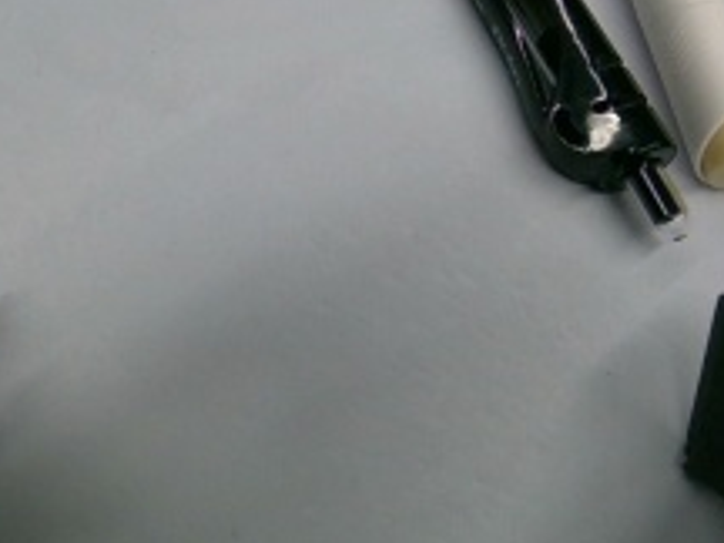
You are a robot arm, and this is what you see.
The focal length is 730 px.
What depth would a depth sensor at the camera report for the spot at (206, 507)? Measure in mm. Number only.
94

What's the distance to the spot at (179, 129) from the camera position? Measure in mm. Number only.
119

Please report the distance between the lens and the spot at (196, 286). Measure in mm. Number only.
108

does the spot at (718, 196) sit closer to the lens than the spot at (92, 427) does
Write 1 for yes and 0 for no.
0

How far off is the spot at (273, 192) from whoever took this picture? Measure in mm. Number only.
116

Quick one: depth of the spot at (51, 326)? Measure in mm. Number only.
102

